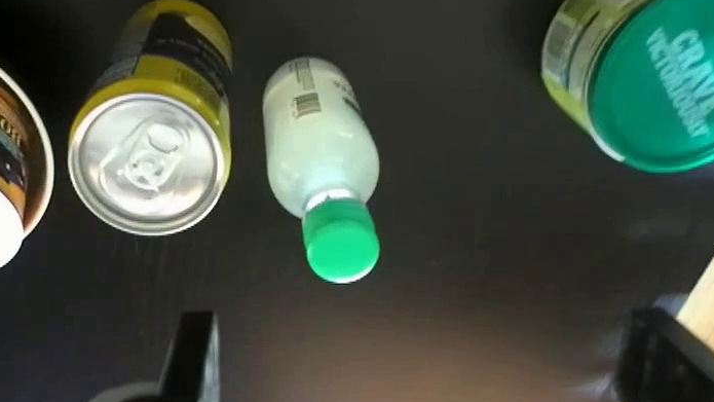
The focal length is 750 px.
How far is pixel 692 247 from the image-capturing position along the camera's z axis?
48.6cm

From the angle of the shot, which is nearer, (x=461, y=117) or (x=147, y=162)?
(x=147, y=162)

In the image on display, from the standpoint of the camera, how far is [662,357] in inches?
5.83

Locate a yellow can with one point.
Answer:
[150,145]

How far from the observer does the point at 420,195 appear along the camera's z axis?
446 millimetres

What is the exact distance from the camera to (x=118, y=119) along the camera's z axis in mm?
257

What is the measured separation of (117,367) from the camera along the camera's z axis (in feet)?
1.57

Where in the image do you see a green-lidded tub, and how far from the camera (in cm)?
[656, 68], 35.1 cm

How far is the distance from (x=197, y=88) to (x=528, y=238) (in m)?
0.26

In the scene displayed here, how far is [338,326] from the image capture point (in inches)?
19.06

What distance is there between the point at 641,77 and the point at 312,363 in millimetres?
267

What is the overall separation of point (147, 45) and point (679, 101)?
0.24 m

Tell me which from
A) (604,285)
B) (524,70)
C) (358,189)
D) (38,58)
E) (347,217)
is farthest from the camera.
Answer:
(604,285)

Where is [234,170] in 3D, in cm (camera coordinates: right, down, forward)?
(-6.9, -1.7, 42.2)

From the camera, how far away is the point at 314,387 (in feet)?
1.66

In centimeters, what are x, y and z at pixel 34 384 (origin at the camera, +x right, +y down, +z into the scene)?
(-21.4, 12.1, 47.5)

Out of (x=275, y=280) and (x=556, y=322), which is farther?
(x=556, y=322)

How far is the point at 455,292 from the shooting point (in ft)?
1.58

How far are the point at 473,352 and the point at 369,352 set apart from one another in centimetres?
7.0
